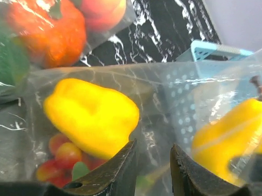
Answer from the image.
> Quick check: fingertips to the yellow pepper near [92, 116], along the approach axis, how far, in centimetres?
4.1 cm.
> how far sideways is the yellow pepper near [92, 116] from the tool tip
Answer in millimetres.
Left by 54 mm.
